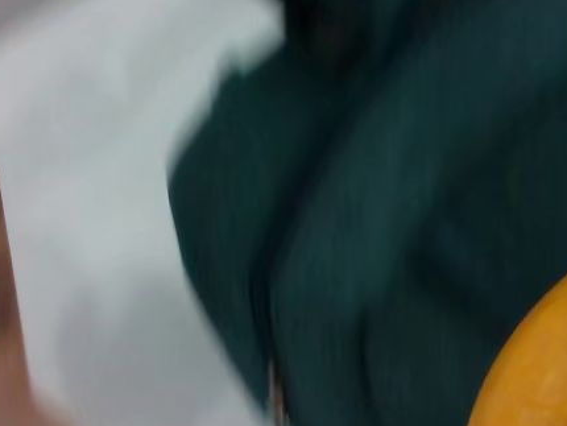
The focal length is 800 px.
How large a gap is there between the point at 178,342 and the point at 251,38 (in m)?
0.30

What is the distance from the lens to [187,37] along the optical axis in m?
0.74

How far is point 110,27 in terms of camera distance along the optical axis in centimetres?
79.2

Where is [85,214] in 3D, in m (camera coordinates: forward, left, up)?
(0.642, 0.156, -0.001)

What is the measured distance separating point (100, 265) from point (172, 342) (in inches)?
4.01

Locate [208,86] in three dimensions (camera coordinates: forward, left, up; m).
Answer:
(0.689, 0.064, 0.109)

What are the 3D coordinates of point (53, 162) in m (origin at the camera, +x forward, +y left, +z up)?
(0.695, 0.195, 0.043)

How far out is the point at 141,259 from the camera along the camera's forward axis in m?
0.59

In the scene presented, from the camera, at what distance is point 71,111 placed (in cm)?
73.0

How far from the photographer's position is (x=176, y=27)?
29.78 inches

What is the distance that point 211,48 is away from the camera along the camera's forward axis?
71.8 centimetres

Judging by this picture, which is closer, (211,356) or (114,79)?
(211,356)

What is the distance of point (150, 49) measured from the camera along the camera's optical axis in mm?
747

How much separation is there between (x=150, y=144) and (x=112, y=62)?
0.13 meters

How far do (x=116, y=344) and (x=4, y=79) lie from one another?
14.38 inches

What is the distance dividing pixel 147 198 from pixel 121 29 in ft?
0.76

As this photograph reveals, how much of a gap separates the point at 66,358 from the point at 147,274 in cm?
7.7

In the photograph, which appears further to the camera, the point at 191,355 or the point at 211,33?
the point at 211,33

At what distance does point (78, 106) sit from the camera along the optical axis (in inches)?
28.81

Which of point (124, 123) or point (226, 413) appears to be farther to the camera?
point (124, 123)

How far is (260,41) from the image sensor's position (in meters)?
0.70
